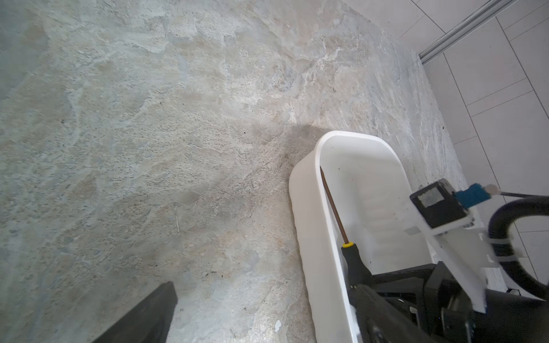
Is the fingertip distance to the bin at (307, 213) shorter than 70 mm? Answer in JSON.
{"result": false}
